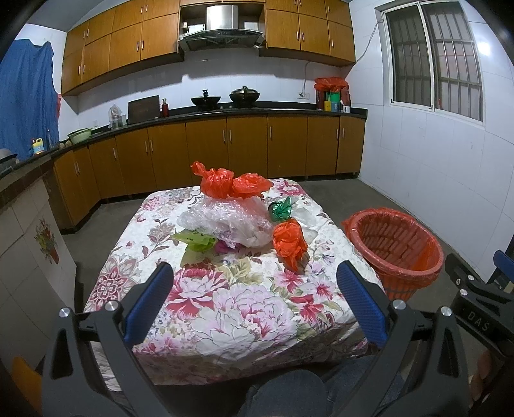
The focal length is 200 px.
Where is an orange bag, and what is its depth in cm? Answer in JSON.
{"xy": [289, 245], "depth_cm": 33.4}
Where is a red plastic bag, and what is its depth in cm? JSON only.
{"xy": [247, 186], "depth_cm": 38.9}
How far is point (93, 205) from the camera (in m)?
1.580
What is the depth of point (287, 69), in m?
1.971
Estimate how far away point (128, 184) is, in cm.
173.7
